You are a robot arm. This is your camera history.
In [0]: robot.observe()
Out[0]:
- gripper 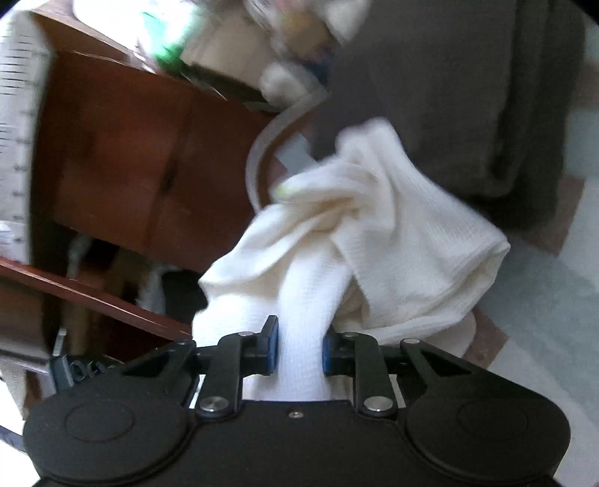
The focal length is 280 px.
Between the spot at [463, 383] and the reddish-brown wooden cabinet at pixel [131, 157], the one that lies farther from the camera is the reddish-brown wooden cabinet at pixel [131, 157].
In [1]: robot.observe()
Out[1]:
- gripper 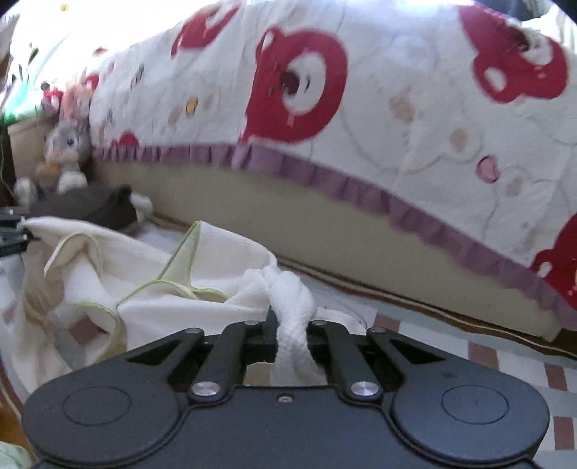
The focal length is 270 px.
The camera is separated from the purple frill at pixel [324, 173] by 436 mm.
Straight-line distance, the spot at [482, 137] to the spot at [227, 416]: 430 mm.
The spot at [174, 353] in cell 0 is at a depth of 82 mm.
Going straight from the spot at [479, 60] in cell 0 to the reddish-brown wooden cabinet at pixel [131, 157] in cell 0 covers 499 mm.
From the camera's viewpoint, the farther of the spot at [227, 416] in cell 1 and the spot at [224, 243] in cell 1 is the spot at [224, 243] in cell 1.
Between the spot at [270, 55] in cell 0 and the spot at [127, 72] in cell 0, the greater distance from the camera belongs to the spot at [270, 55] in cell 0.
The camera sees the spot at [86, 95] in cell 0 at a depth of 321 mm.
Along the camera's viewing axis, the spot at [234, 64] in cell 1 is 431 mm out.
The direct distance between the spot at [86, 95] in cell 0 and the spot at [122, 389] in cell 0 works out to 520 mm.
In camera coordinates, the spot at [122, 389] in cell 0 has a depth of 57 mm.
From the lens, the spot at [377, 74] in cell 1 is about 329 mm away.
